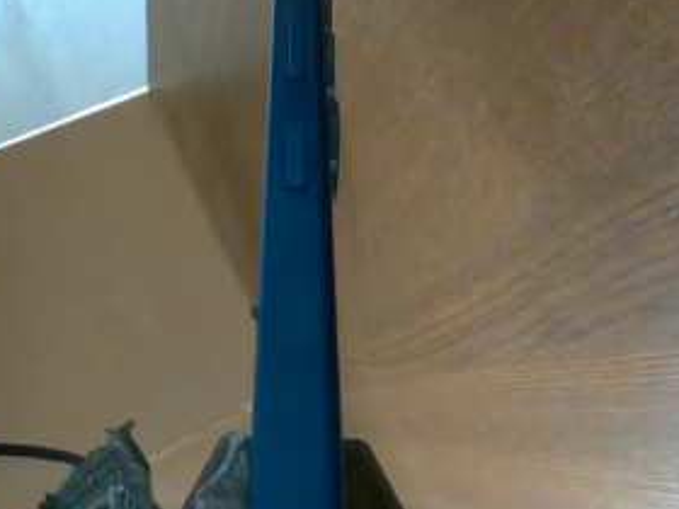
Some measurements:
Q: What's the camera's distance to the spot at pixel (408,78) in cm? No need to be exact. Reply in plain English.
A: Around 34 cm.
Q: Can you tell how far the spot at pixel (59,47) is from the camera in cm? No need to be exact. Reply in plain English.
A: The spot at pixel (59,47) sits about 79 cm away.
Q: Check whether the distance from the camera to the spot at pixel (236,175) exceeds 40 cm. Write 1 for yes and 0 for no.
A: 1
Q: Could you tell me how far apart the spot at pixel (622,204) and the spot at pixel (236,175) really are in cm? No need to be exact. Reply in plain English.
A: Close to 53 cm.
